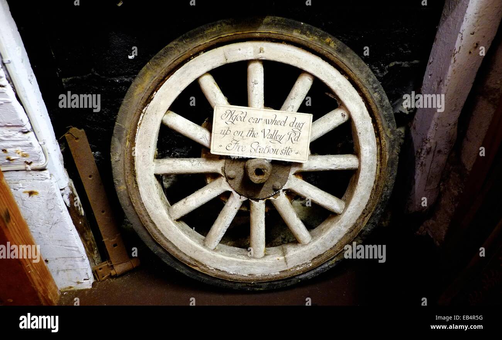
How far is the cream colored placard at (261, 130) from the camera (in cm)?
133.1
